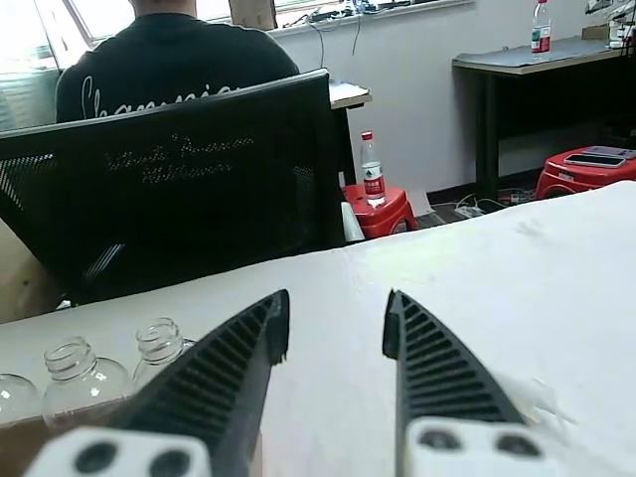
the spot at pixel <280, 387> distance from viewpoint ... 351 millimetres
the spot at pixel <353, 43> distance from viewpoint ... 1866 millimetres
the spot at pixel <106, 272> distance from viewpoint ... 636 millimetres
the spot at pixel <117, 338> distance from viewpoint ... 456 millimetres
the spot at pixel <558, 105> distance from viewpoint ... 1972 millimetres
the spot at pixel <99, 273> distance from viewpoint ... 635 millimetres
